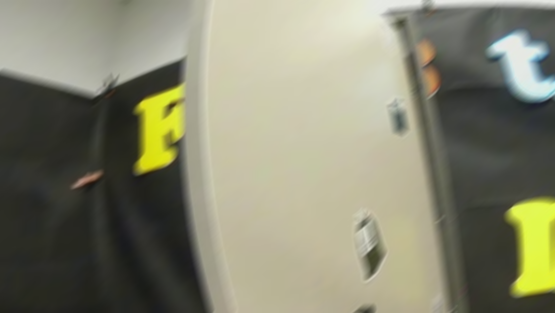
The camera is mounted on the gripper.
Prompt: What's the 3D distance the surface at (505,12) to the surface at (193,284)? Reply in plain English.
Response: The segment joining the surface at (505,12) and the surface at (193,284) has a length of 51.8 in.

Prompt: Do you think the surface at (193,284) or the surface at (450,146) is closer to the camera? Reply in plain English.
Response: Between the surface at (193,284) and the surface at (450,146), the one that comes first in depth is the surface at (450,146).

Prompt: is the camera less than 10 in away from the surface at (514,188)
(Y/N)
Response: N

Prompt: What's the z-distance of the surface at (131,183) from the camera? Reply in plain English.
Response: The distance between the lens and the surface at (131,183) is 43.1 in.

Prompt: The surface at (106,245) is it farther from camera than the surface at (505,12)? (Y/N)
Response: Y

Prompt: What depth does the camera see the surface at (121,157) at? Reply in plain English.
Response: The camera's distance to the surface at (121,157) comes out to 44.5 in.

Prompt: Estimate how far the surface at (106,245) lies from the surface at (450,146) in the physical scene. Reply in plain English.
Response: The 3D distance between the surface at (450,146) and the surface at (106,245) comes to 44.1 in.

